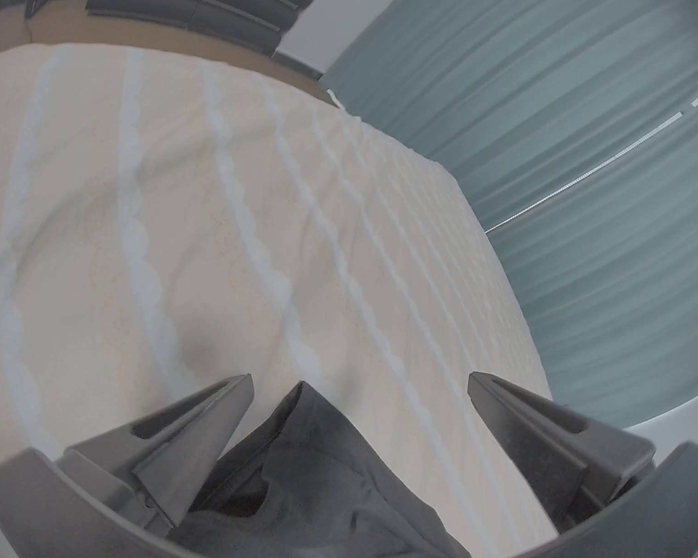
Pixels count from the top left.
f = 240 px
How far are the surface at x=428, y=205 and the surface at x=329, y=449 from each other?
Estimated: 48.7cm.
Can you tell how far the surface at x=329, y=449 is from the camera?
That's 12.2cm.
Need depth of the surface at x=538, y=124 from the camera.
That's 85.5cm.
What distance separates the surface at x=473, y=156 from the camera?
111.8cm, roughly.
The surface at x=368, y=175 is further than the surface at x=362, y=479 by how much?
21.0cm farther.
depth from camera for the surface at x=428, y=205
Its depth is about 48.9cm.
